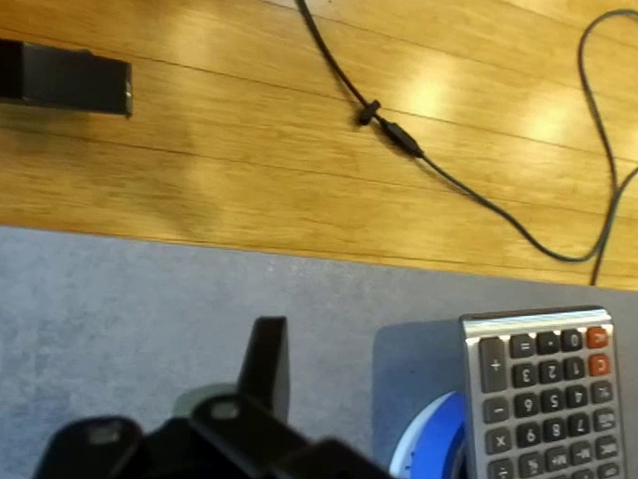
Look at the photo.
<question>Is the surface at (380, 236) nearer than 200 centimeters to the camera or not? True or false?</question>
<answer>True</answer>
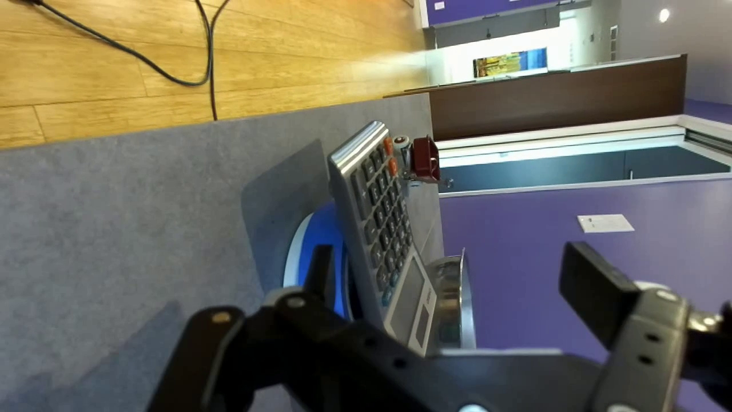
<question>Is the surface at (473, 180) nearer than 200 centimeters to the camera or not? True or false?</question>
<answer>False</answer>
